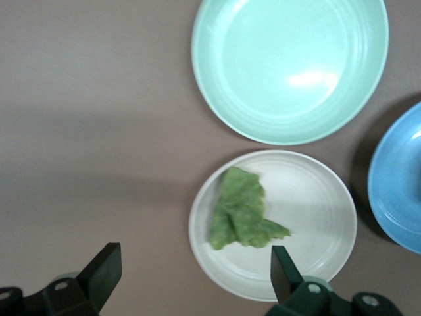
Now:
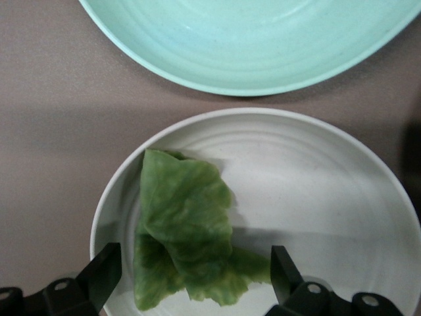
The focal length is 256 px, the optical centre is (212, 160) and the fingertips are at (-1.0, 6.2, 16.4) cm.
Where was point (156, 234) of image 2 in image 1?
[227, 209]
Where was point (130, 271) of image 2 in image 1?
[210, 229]
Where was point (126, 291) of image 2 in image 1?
[205, 241]
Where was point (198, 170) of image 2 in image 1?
[252, 178]
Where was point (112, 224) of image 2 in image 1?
[204, 203]
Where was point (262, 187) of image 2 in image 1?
[280, 187]
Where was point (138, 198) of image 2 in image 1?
[220, 190]
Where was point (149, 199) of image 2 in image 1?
[227, 191]
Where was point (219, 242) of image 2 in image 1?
[258, 215]
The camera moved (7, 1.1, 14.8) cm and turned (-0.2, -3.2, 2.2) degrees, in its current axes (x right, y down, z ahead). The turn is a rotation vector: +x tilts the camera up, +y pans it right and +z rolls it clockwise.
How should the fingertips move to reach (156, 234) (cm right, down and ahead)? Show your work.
In image 1: (227, 209)
Lens distortion: small
With the camera's turn undone = (227, 209) rotated by (0.2, 3.2, -2.2) degrees = (243, 207)
Shift in x = 243 - 156 = 87 px
Pixels from centre = 243 - 212 = 31 px
Depth = (focal length * move right - pixels from centre * move ahead) / shift = (256 * 7 - 31 * 14.8) / 87 = (1792 - 458.8) / 87 = 1333.2 / 87 = 15.3 cm
Right of the camera = (x - centre x) * depth / focal length = (156 - 212) * 15.3 / 256 = -3.3 cm
Down from the camera = (y - centre y) * depth / focal length = (234 - 160) * 15.3 / 256 = 4.4 cm
Offset = (right, down, depth) - fingertips = (-3.3, 4.4, 15.3) - (-1.0, 6.2, 16.4) = (-2.3, -1.8, -1.1) cm
If I closed now, would that point be between the fingertips? no
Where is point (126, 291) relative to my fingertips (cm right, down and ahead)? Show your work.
In image 1: (205, 241)
Lens distortion: small
With the camera's turn undone = (205, 241) rotated by (0.2, 3.2, -2.2) degrees = (222, 240)
Shift in x = 222 - 126 = 96 px
Pixels from centre = 222 - 212 = 10 px
Depth = (focal length * move right - pixels from centre * move ahead) / shift = (256 * 7 - 10 * 14.8) / 96 = (1792 - 148) / 96 = 1644 / 96 = 17.1 cm
Right of the camera = (x - centre x) * depth / focal length = (126 - 212) * 17.1 / 256 = -5.7 cm
Down from the camera = (y - centre y) * depth / focal length = (291 - 160) * 17.1 / 256 = 8.8 cm
Offset = (right, down, depth) - fingertips = (-5.7, 8.8, 17.1) - (-1.0, 6.2, 16.4) = (-4.7, 2.6, 0.7) cm
If I closed now, would that point be between the fingertips? no
